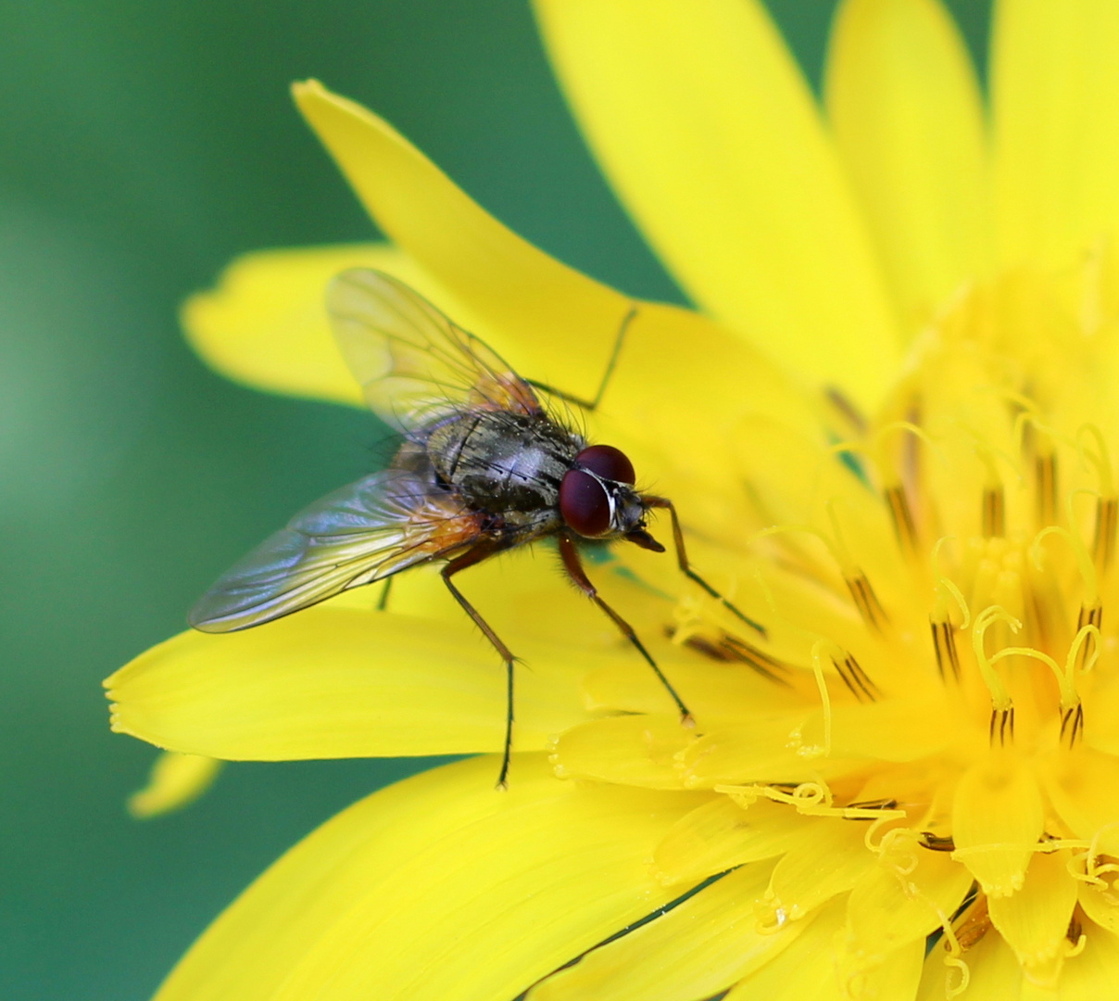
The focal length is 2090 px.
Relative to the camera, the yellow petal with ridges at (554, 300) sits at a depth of 3.9 cm.
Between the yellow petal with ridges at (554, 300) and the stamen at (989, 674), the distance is 1.1 cm.
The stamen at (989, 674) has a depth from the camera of 3.4 cm.
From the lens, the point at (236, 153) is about 4.5 cm away.
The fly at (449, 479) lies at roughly 3.7 cm from the camera.
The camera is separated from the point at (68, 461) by 4.4 cm.
